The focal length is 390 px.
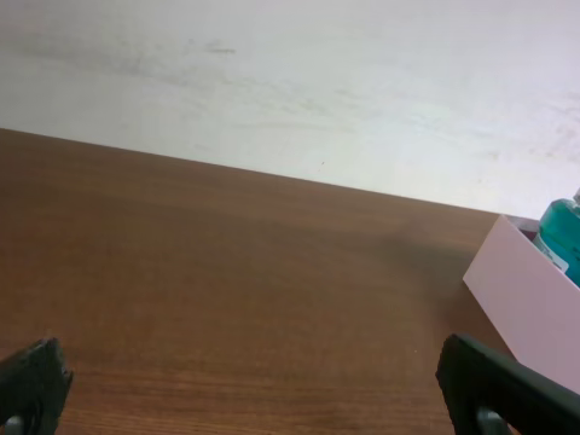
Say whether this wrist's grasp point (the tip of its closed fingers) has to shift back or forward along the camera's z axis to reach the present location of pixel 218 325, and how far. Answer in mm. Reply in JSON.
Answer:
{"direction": "forward", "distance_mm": 234}

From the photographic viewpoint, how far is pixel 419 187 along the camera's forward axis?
0.670m

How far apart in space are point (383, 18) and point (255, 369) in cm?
47.8

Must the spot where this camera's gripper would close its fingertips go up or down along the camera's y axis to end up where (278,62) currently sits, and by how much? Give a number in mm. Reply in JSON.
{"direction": "up", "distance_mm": 253}

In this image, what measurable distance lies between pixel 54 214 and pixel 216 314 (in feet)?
0.728

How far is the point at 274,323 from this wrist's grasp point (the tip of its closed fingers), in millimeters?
259

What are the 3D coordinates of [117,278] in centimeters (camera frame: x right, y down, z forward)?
(-15.8, 5.6, 34.6)

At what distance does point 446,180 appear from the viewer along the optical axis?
2.187ft

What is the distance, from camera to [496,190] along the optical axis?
0.683 metres

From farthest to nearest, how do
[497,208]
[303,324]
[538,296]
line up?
[497,208] → [538,296] → [303,324]

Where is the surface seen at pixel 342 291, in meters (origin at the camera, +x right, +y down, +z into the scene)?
(0.053, 0.076, 0.407)

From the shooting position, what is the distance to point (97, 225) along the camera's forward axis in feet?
1.334

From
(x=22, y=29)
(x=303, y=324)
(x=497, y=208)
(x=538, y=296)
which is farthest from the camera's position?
(x=497, y=208)

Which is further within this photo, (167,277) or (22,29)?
(22,29)

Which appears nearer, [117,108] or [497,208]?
[117,108]

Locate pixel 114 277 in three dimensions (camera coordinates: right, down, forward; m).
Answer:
(-0.161, 0.055, 0.346)

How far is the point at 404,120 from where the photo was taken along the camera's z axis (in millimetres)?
611

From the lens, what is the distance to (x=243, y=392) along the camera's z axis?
0.280 meters

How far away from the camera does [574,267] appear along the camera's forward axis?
361mm

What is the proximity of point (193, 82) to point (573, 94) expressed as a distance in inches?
22.04

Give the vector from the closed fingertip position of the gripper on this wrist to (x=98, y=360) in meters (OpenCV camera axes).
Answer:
(-0.130, 0.070, 0.177)

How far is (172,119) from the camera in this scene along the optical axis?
0.580m

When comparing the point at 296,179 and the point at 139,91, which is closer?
the point at 139,91

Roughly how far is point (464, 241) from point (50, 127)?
632 millimetres

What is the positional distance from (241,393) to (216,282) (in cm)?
12.1

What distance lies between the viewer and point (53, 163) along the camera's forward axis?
503 millimetres
